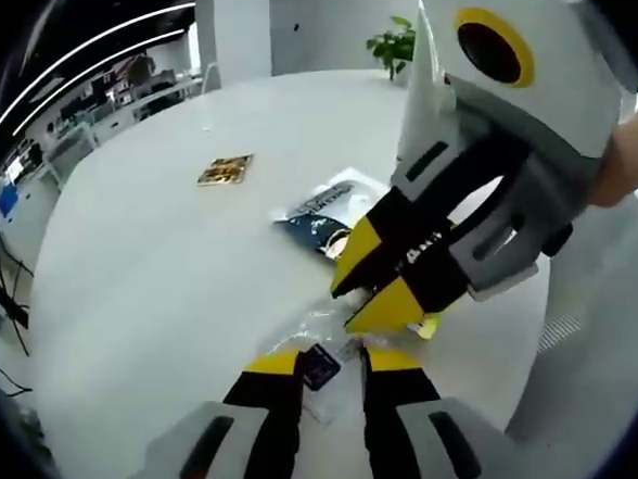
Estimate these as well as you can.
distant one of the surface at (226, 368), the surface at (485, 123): the surface at (226, 368)
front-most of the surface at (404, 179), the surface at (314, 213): the surface at (404, 179)
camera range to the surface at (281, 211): 21 cm
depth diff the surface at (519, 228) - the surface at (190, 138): -31 cm
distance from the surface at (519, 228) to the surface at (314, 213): 16 cm
